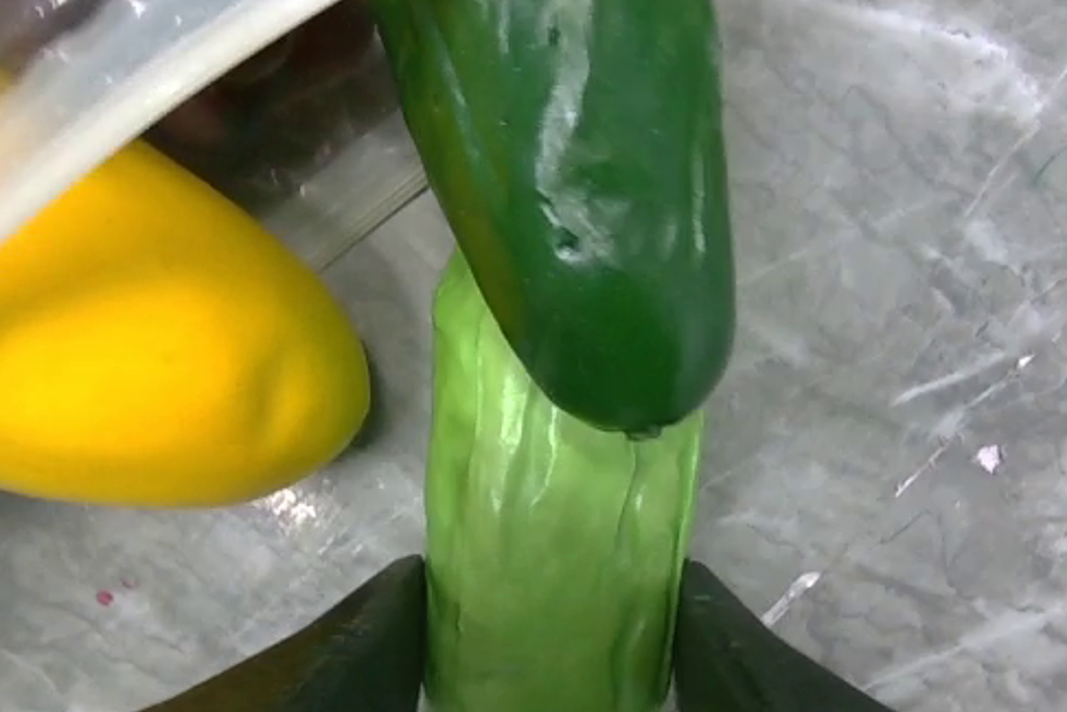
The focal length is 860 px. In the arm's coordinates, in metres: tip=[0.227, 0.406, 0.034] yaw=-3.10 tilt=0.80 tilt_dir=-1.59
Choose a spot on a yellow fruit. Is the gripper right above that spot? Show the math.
Yellow fruit: pixel (145, 353)
Where the gripper would land: (547, 582)
Gap right in the picture ≈ -0.050 m
Gap up in the picture ≈ 0.036 m
Picture right, in the arm's axes = (cos(yaw), sin(yaw)) = (cos(-3.10), sin(-3.10)) = (-0.999, -0.042)
Picture up, in the arm's axes = (-sin(yaw), cos(yaw)) = (0.042, -0.999)
Move = gap right × picture right + gap up × picture up = -0.050 × (-0.999, -0.042) + 0.036 × (0.042, -0.999) = (0.051, -0.034) m
Goal = tip + move = (0.227, 0.406) + (0.051, -0.034) = (0.278, 0.372) m
Length of the move = √(0.051² + (-0.034)²) = 0.061 m
Lined up (within 0.02 m)? 0.061 ≥ 0.02, so no
